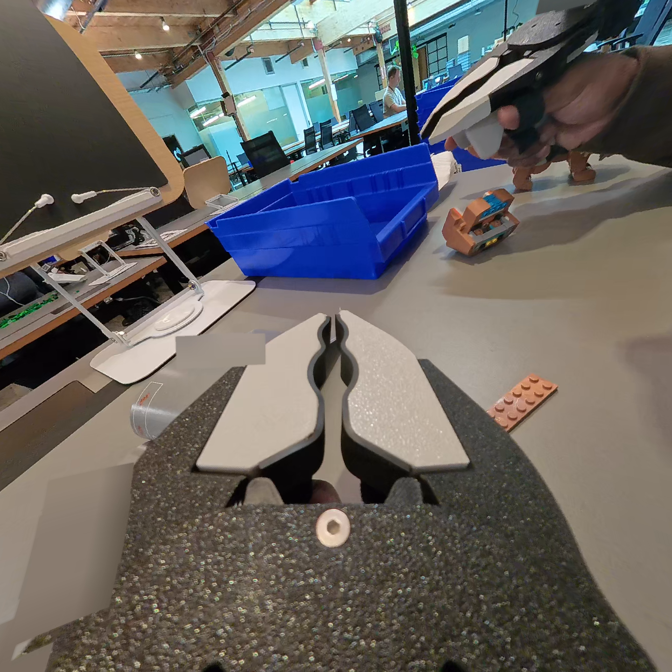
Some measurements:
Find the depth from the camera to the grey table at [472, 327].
approximately 23.7cm

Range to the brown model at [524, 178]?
approximately 40.7cm

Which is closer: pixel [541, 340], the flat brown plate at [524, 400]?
the flat brown plate at [524, 400]

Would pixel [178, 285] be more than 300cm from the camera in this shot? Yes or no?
no

